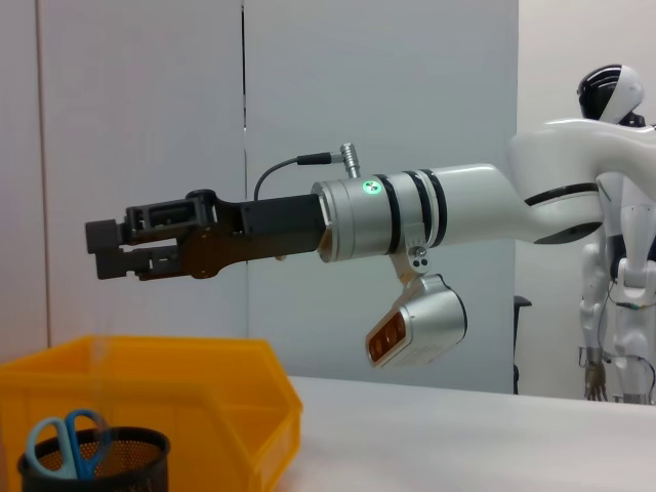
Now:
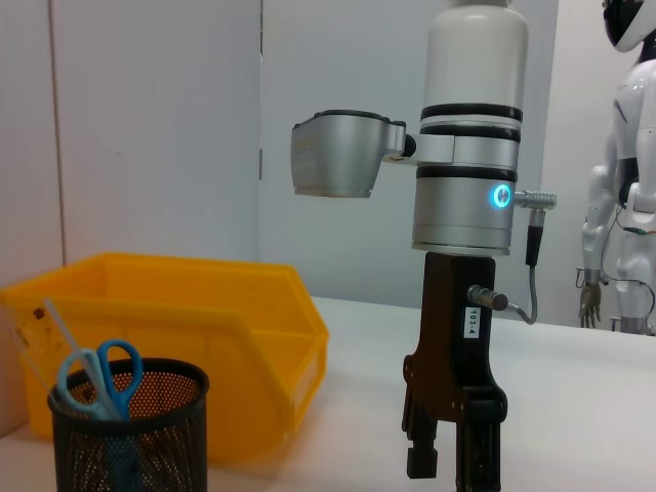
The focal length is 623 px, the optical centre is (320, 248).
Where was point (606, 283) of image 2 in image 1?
[609, 361]
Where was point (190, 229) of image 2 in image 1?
[175, 311]
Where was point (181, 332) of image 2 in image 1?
[152, 403]
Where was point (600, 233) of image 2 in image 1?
[597, 310]
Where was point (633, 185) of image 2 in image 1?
[622, 260]
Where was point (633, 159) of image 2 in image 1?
[620, 236]
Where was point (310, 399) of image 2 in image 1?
[280, 470]
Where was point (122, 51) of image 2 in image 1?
[109, 149]
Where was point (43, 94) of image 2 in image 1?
[33, 189]
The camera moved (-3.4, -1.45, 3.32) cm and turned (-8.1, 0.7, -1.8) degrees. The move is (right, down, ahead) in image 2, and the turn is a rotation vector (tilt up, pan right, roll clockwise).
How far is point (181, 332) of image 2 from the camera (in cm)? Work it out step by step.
In image 1: (152, 403)
Lens distortion: small
Corrected for the turn = (152, 403) rotated by (8.1, -0.7, 1.8) degrees = (145, 307)
Parallax in x = 145 - 181 = -36 px
Pixels from centre = 145 - 320 = -175 px
Depth = (focal length · move right - pixels from centre · move ahead) / parallax = (623 · (-3.4) - (-175) · 3.32) / (-36) = (-2118.2 - (-581)) / (-36) = -1537.2 / (-36) = 42.7 cm
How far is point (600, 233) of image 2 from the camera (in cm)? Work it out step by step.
In image 1: (597, 310)
Lens distortion: small
Corrected for the turn = (597, 310) rotated by (8.1, -0.7, 1.8) degrees = (586, 230)
Parallax in x = 586 - 600 = -14 px
Pixels from centre = 586 - 320 = 266 px
Depth = (focal length · move right - pixels from centre · move ahead) / parallax = (623 · (-3.4) - 266 · 3.32) / (-14) = (-2118.2 - 883.12) / (-14) = -3001.32 / (-14) = 214.4 cm
